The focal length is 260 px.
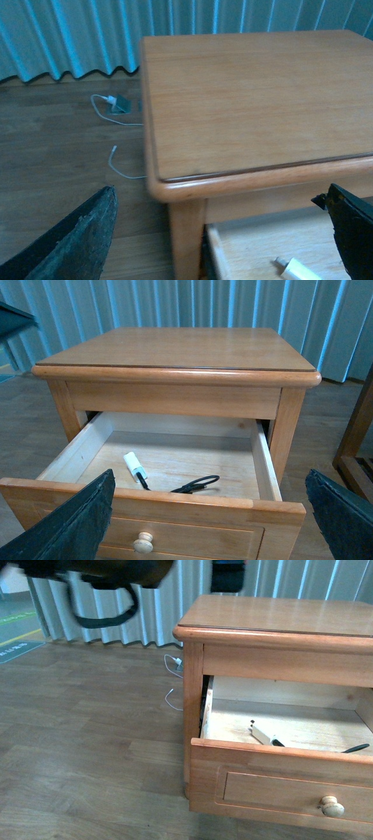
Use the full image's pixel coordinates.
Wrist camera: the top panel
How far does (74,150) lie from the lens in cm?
102.5

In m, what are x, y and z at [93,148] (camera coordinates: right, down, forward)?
(-0.373, 0.034, 1.035)

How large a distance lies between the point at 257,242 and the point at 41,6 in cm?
140.8

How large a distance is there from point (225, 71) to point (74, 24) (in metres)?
1.20

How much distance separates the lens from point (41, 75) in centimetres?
146.2

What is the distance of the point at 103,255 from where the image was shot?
91mm

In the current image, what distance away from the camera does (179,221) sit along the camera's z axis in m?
0.28

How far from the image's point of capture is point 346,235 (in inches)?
3.34

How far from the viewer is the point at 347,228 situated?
8.4 cm

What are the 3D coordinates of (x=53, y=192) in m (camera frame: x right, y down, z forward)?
(-0.451, 0.178, 0.868)

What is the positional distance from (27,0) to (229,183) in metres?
1.41

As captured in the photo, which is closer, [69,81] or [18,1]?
[18,1]

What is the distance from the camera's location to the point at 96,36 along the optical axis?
1.35 metres

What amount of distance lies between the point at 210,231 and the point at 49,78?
58.49 inches

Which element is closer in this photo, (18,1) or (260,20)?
(18,1)

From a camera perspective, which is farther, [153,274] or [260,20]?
[260,20]

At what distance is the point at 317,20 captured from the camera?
145.1 cm

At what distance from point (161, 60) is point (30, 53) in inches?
48.91

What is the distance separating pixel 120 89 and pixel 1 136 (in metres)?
0.59

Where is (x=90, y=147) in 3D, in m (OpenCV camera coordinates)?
(-0.387, 0.031, 1.038)

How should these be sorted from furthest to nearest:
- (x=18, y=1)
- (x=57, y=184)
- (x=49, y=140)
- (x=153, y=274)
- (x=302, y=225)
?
1. (x=18, y=1)
2. (x=49, y=140)
3. (x=57, y=184)
4. (x=153, y=274)
5. (x=302, y=225)

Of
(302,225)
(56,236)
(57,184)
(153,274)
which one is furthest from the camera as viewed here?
(57,184)

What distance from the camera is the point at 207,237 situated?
0.33 metres
